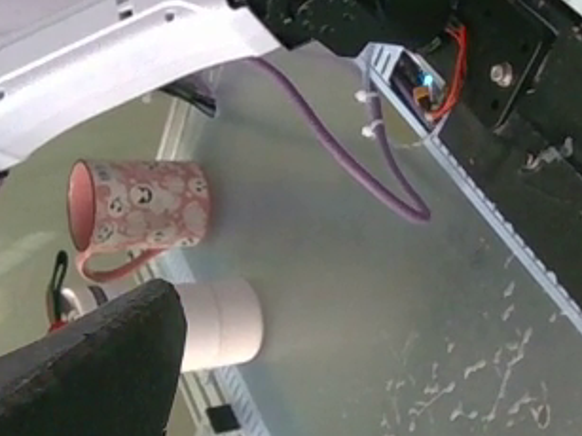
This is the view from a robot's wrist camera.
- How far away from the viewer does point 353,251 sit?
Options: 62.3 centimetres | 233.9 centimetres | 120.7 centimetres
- 62.3 centimetres
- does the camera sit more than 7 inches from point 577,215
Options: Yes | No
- Yes
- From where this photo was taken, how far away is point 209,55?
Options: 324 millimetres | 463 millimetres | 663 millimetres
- 463 millimetres
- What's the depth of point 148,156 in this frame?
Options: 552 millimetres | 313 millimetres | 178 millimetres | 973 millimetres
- 973 millimetres
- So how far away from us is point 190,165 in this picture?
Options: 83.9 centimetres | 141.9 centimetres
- 83.9 centimetres
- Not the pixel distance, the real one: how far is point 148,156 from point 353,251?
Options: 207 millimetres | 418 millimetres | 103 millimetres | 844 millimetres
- 418 millimetres
